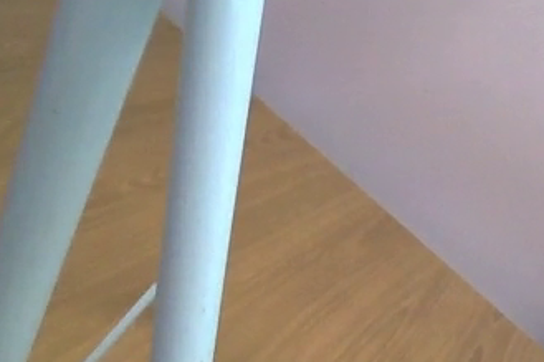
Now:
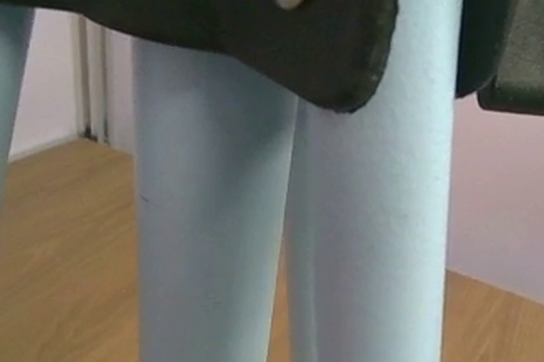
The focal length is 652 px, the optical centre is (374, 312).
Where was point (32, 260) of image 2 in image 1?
[0, 49]
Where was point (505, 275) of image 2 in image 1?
[447, 247]
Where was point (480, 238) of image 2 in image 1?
[438, 205]
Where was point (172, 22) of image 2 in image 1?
moved
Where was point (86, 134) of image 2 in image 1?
out of view
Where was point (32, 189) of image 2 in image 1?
out of view
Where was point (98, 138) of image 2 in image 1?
out of view
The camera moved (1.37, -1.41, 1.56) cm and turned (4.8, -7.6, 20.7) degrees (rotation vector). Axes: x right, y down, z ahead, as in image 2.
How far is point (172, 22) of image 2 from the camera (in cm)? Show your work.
Match in image 1: it moved, so can't triangulate
Estimated depth ≈ 6.3 cm
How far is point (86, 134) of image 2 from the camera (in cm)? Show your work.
Match in image 1: out of view, so can't triangulate
Estimated depth ≈ 75.5 cm
